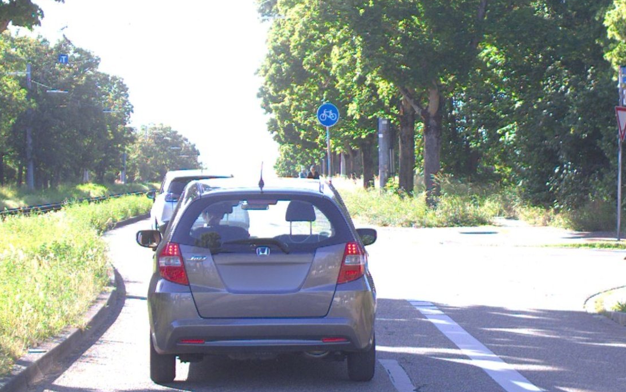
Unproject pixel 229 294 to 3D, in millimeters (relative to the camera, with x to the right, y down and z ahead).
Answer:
(-573, 666, 13323)

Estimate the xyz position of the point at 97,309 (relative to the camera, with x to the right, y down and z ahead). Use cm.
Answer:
(-219, 114, 1988)

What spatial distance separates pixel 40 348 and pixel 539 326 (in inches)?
266

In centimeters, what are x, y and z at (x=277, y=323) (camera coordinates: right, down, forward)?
(-24, 87, 1334)

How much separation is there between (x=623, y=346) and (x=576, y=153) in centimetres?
3323

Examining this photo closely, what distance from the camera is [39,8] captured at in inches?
1039

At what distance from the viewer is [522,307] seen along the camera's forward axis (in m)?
23.2

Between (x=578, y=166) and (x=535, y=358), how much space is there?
124 ft

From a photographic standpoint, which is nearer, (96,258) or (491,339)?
(491,339)

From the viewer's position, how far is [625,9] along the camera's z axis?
172 ft

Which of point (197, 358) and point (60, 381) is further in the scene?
point (60, 381)

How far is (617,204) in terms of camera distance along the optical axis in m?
48.8

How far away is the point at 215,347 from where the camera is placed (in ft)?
43.6

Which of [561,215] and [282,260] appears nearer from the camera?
[282,260]

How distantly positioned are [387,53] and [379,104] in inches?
563

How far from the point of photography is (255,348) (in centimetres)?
1331

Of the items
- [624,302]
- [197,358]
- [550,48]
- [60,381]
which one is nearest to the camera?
[197,358]

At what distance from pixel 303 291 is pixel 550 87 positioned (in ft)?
156

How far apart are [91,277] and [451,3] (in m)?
29.5

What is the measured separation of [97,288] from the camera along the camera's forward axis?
70.6ft

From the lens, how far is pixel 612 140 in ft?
165

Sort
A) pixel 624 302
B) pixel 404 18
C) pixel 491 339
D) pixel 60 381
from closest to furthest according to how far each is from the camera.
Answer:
1. pixel 60 381
2. pixel 491 339
3. pixel 624 302
4. pixel 404 18

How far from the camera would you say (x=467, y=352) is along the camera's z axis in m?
17.4
